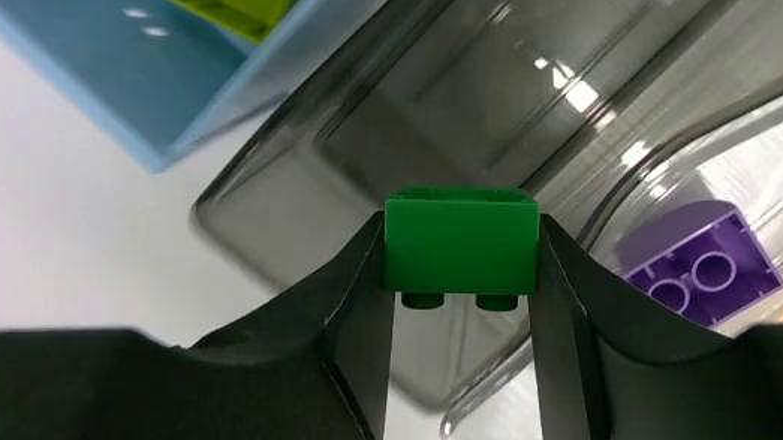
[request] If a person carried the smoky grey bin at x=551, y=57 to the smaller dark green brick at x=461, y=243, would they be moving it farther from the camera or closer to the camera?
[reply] closer
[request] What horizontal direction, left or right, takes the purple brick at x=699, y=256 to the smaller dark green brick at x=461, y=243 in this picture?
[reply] left
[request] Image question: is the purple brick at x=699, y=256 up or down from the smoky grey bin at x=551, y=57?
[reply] down
